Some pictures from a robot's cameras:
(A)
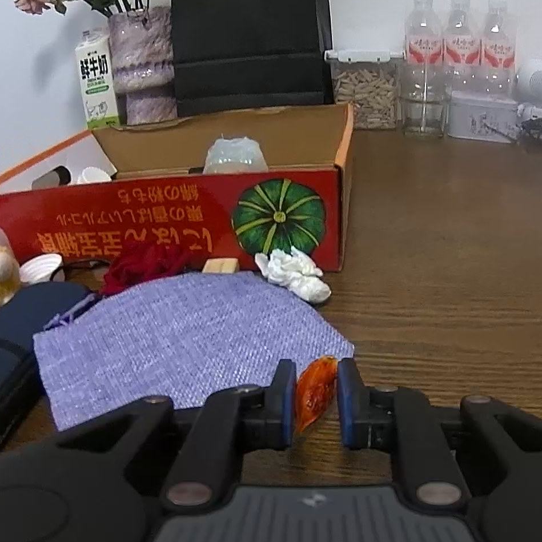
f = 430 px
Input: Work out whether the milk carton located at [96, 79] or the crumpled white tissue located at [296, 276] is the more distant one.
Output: milk carton
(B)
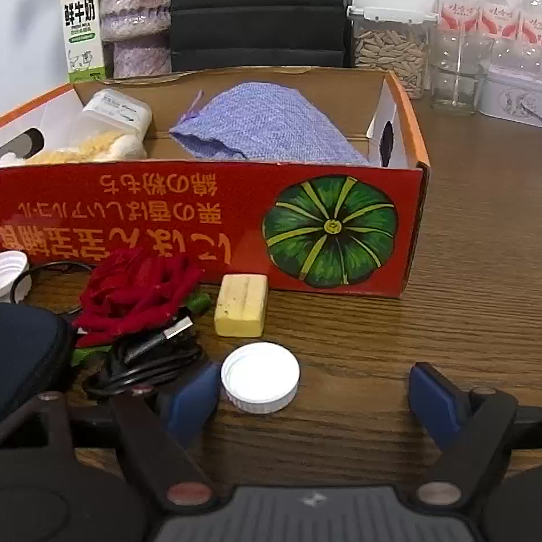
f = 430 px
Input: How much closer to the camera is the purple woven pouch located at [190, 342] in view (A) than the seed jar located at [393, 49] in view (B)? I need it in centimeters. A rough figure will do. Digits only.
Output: 32
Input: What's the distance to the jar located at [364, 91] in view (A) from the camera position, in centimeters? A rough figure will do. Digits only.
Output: 62
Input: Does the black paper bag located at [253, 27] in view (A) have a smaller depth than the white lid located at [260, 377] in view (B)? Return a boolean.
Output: False
